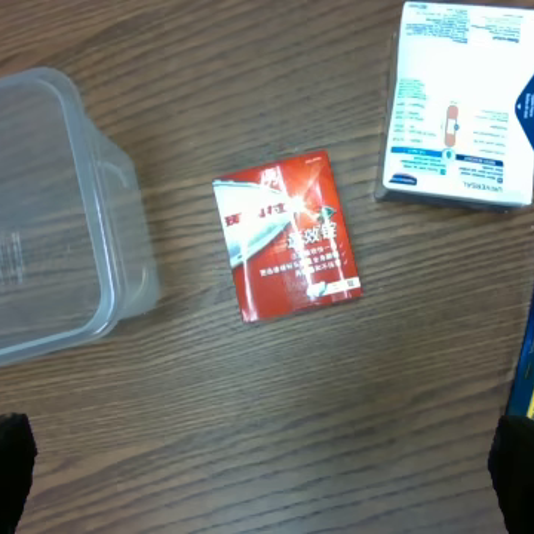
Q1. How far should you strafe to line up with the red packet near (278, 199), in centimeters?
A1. 1.2 to the right

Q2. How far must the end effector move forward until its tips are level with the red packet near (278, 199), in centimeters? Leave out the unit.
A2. 19.7

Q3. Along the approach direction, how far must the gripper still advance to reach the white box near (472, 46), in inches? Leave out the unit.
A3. 8.6

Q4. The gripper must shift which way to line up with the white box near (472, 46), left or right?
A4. right

